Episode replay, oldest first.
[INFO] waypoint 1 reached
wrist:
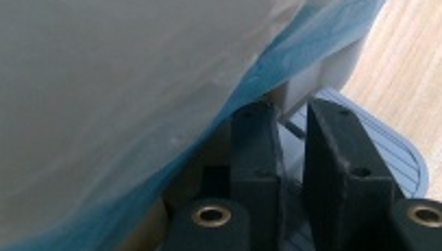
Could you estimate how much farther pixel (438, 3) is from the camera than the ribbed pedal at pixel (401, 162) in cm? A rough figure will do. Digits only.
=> 4
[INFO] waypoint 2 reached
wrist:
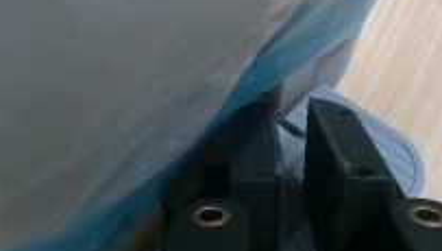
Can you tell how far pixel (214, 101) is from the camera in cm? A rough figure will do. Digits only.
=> 10
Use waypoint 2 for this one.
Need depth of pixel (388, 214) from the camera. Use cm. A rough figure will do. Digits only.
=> 7
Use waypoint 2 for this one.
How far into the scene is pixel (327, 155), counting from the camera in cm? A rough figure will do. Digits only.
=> 8
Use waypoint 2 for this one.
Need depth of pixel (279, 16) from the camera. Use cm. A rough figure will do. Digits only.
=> 9
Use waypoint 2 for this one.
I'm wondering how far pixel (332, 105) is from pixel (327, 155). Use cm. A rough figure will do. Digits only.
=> 2
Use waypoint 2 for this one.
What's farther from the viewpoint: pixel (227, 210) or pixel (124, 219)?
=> pixel (124, 219)
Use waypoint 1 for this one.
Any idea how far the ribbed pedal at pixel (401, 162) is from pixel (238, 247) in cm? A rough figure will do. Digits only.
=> 8
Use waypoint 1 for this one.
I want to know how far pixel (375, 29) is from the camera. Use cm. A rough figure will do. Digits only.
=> 16
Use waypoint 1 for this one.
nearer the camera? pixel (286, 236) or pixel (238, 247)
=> pixel (238, 247)
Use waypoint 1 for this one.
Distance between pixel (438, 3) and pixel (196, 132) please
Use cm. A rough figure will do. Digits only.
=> 12
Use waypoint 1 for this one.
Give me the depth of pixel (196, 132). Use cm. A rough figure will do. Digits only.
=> 9
